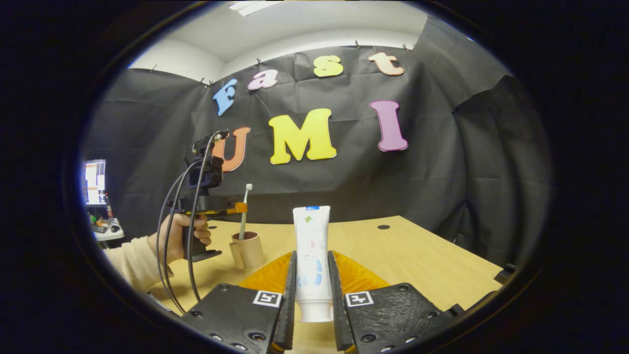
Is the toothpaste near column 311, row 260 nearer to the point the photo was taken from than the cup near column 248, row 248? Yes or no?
Yes.
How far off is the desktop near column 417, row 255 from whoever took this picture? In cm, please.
Around 30.7 cm.
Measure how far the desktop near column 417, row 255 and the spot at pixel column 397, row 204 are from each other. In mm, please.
Around 417 mm.
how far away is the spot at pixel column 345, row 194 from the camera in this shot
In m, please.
Around 0.755 m.
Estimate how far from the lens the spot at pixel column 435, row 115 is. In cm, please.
Around 58.5 cm.
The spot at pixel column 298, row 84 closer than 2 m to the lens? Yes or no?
Yes.
